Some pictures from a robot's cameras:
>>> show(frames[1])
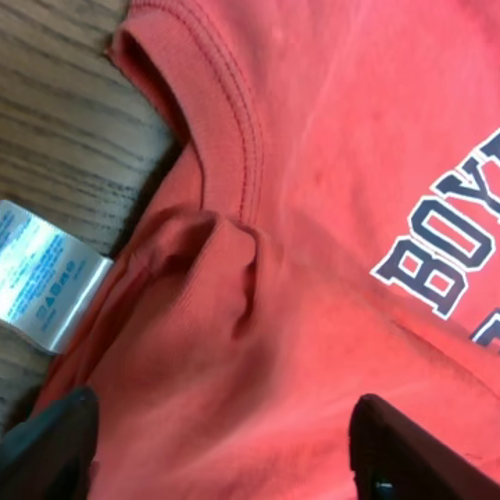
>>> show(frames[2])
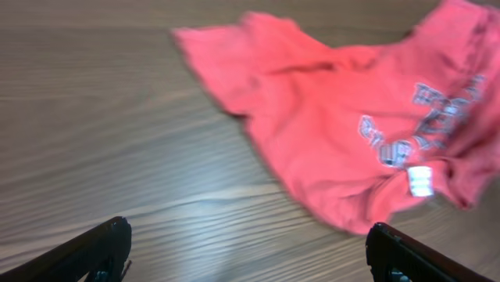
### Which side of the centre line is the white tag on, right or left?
right

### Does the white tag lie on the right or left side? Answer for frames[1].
left

